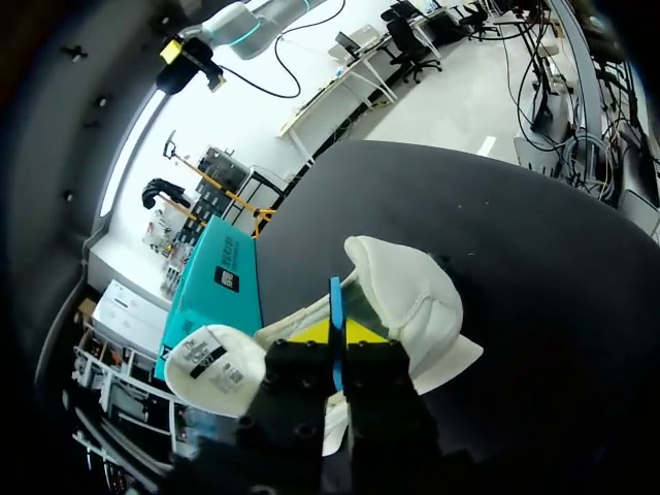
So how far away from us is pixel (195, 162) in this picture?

Maybe 235.2 centimeters.

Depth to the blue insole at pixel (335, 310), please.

About 11.0 centimeters.

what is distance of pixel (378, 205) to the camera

Pixel (378, 205) sits about 30.0 centimeters away.

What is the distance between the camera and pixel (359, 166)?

40.7 centimeters.

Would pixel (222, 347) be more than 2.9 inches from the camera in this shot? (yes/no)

yes

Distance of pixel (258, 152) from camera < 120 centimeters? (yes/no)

no

